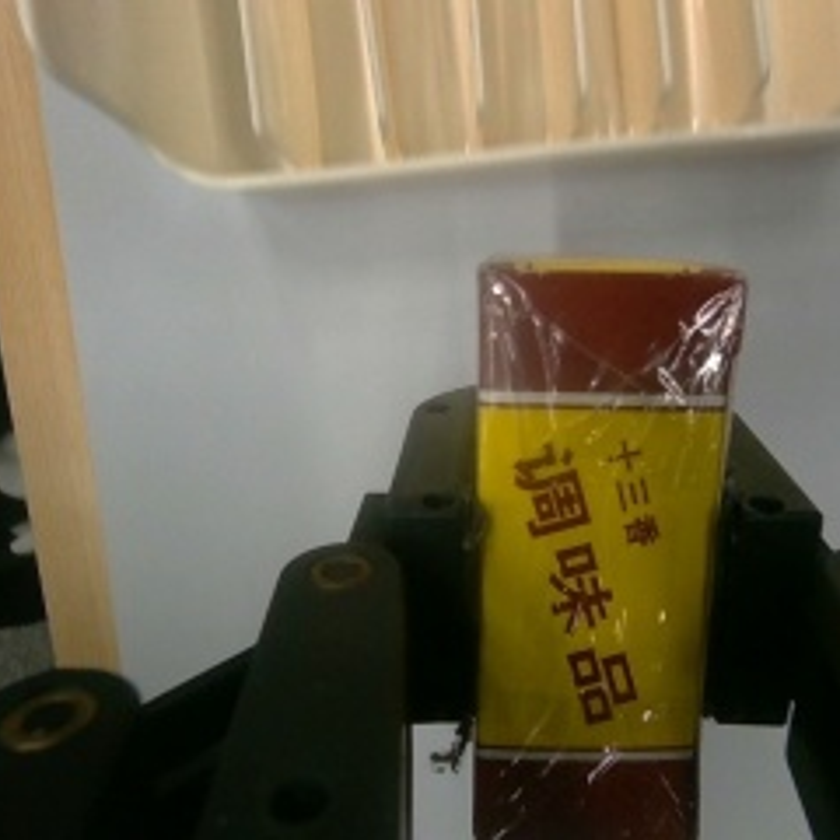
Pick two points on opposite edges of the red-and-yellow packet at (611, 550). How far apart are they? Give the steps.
Physical size ≈ 2.4 cm
Endpoints: (483, 548), (710, 552)
Size in pixels = √((710 - 483)² + (552 - 548)²) = 227 px
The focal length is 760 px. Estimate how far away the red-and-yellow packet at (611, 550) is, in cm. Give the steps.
Depth = focal length × physical size / size in pixels = 760 × 2.4 / 227 = 8.0 cm
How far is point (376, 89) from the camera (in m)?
0.244
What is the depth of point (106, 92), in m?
0.176
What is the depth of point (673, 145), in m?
0.230
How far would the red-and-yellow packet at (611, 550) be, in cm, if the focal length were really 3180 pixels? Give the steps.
Depth = focal length × physical size / size in pixels = 3180 × 2.4 / 227 = 33.6 cm
